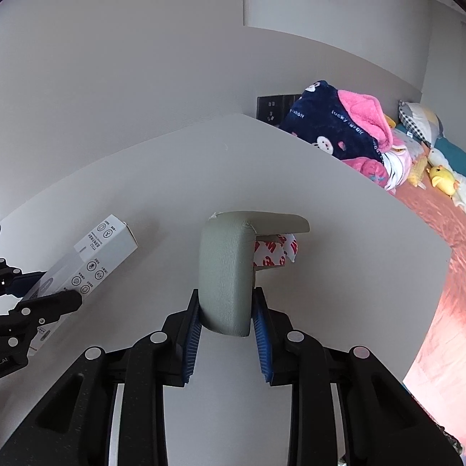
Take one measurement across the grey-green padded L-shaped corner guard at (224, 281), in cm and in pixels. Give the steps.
Actual size ~ 6.1 cm
Edges: (201, 322), (265, 212)
Apparent size = sqrt((265 - 201)**2 + (322 - 212)**2) = 127 px
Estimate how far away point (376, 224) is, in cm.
22.2
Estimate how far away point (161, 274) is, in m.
0.19
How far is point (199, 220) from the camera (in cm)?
22.6
